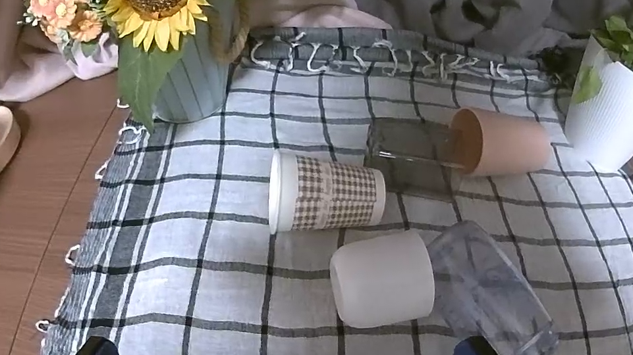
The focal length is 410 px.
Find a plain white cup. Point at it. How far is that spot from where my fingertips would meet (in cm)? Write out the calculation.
Where the fingertips would meet: pixel (285, 329), depth ≈ 13.1 cm
Plain white cup: pixel (380, 278), depth ≈ 26.8 cm
Forward = object depth - fingertip depth = 26.8 - 13.1 = 13.7 cm
Right of the fingertips ≈ 6.4 cm
Down from the fingertips ≈ 0.2 cm
Straight-line distance = √(forward² + right² + down²) = √(13.7² + 6.4² + 0.2²) = 15.1 cm
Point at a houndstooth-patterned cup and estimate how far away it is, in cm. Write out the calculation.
Pixel: (310, 192)
Edges: (269, 191), (385, 194)
Size in the image = √((385 - 269)² + (194 - 191)²) = 116 px
True size ≈ 9.7 cm
Distance from the camera = focal length · true size / size in the image = 410 · 9.7 / 116 = 34.3 cm
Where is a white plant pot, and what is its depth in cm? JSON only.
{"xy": [606, 127], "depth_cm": 37.5}
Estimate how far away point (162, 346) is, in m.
0.296
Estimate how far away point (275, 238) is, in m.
0.355
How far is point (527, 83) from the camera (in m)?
0.508
